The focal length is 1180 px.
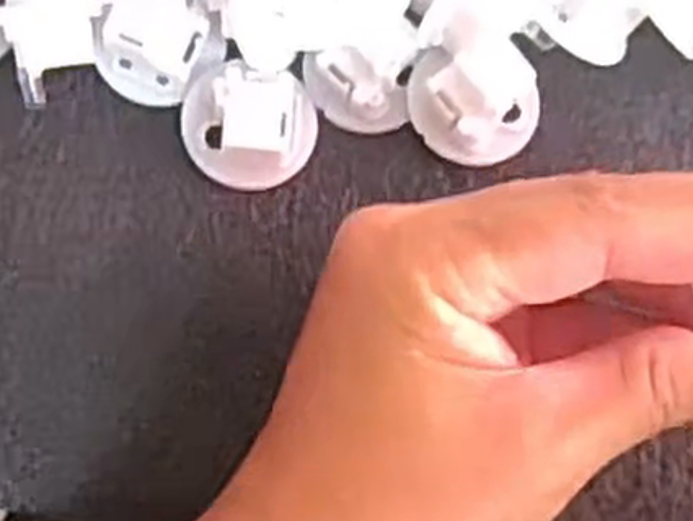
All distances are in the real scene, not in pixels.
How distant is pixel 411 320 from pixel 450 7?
0.092m

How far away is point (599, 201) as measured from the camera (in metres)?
0.223

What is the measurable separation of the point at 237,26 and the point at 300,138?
0.031m

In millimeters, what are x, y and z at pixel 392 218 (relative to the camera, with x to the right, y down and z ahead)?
(9, -8, 229)

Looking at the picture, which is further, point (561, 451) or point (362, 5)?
point (362, 5)

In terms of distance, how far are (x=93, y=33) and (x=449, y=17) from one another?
86 millimetres

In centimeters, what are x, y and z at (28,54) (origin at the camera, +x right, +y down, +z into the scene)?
(-7.6, -4.9, 28.0)

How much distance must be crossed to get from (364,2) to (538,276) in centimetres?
10.0

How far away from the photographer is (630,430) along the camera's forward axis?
0.760 ft

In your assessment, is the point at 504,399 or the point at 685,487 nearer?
the point at 504,399

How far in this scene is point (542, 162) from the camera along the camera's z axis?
0.299 m

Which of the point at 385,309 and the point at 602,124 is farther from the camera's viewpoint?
the point at 602,124

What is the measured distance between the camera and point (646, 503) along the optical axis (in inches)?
11.07

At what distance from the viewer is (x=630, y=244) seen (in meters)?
0.220

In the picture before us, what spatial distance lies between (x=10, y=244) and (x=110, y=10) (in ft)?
0.201

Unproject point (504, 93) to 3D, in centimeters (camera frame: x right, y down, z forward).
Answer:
(3.9, -4.1, 29.2)

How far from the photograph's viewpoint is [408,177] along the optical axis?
296 mm

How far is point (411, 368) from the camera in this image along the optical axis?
0.728 feet

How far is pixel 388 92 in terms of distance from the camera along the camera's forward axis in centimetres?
29.5

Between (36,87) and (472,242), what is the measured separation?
0.121 m

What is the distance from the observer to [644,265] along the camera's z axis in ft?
0.725
